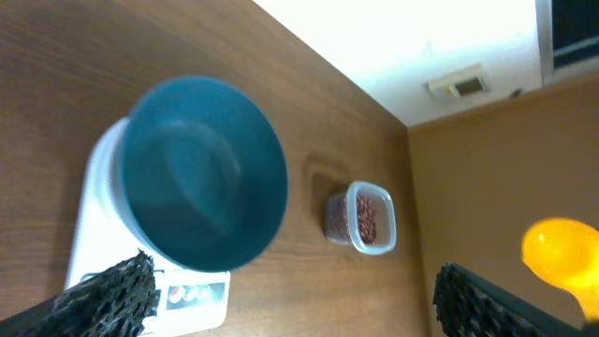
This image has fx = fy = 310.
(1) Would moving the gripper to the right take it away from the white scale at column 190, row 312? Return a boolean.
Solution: true
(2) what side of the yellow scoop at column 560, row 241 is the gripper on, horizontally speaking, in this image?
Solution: left
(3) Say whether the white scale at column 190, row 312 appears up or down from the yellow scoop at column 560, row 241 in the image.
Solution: down
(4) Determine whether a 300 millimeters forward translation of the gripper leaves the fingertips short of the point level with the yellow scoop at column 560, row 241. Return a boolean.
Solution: false
